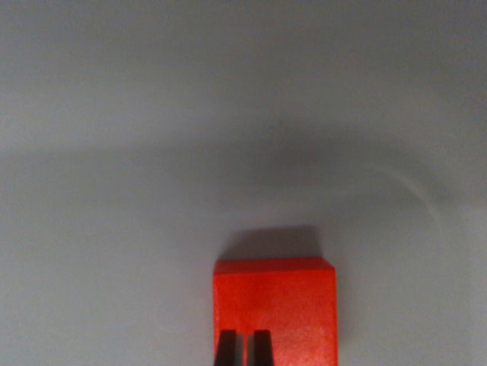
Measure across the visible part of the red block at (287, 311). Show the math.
Real span ≈ 4.5 cm
Opposite edges: (214, 313), (336, 311)
Span in the image = √((336 − 214)² + (313 − 311)²) = 122 px
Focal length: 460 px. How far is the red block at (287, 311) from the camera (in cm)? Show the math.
Depth = focal length × real span ÷ span in the image = 460 × 4.5 ÷ 122 = 17.0 cm
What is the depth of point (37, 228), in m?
0.183
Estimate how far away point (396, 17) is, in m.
0.185
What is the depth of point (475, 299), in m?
0.194
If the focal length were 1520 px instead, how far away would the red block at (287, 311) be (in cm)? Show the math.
Depth = focal length × real span ÷ span in the image = 1520 × 4.5 ÷ 122 = 56.1 cm
